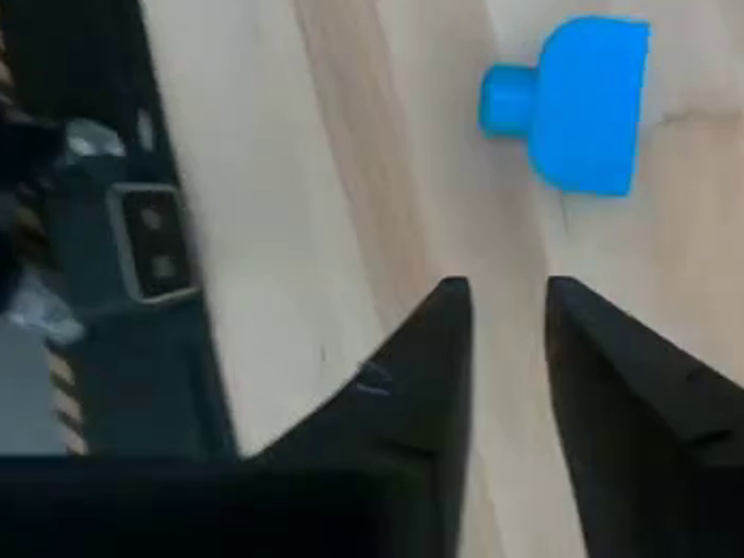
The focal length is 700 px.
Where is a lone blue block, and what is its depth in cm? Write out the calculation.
Location: (578, 103)
Endpoints: (551, 186), (570, 21)
Apparent size = sqrt((570 - 551)**2 + (186 - 21)**2) = 166 px
Actual size ~ 6.0 cm
Depth = focal length * actual size / apparent size = 700 * 6.0 / 166 = 25.3 cm
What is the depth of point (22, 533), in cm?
3.4
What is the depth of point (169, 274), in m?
0.257
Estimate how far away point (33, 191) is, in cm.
24.1
